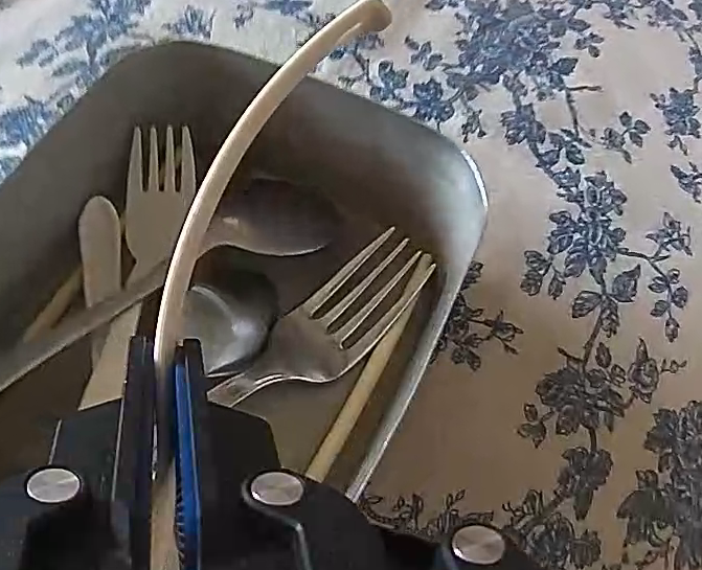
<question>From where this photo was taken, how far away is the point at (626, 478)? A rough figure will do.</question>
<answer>0.20 metres</answer>
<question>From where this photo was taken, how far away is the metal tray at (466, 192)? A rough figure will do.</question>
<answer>0.18 metres</answer>
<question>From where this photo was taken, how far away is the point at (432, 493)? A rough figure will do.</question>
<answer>0.19 metres</answer>
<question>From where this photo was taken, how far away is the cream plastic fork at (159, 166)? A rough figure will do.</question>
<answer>0.21 metres</answer>
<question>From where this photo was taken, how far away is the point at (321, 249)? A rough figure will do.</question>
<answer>0.22 metres</answer>
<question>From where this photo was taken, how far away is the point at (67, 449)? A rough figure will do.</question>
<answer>0.09 metres</answer>
